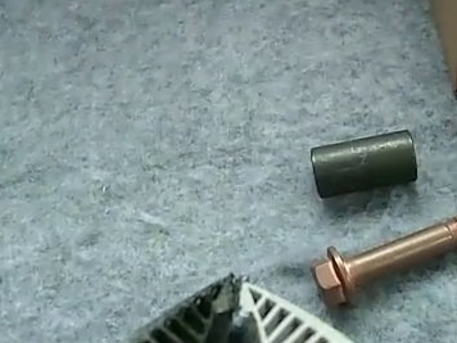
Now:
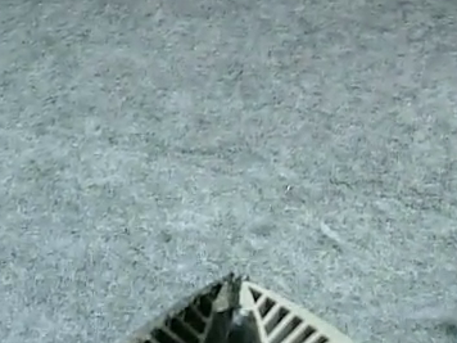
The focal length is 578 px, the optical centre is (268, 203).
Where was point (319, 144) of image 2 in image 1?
[123, 136]
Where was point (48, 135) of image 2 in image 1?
out of view
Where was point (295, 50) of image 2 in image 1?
[80, 50]
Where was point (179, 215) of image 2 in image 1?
[4, 253]
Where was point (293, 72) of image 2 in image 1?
[82, 72]
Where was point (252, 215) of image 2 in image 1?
[74, 228]
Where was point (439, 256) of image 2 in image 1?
[260, 205]
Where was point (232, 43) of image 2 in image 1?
[16, 62]
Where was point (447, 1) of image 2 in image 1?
out of view
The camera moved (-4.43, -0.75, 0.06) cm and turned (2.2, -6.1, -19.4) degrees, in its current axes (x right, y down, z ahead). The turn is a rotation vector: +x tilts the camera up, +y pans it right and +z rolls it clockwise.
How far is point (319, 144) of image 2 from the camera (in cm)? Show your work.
Same point in image 1: (123, 136)
Lens distortion: small
Without the rotation = (123, 136) rotated by (-2.2, 6.1, 19.4) degrees = (212, 126)
Shift in x = 212 − 319 = -107 px
Pixels from centre = 212 − 268 = -56 px
Depth = (focal length × move right − pixels from centre × move ahead) / shift = (578 × (-4.43) − (-56) × 0.06) / (-107) = (-2560.54 − (-3.36)) / (-107) = -2557.18 / (-107) = 23.9 cm
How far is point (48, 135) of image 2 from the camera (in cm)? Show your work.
Same point in image 1: out of view, so can't triangulate
Depth by eye ≈ 26.8 cm
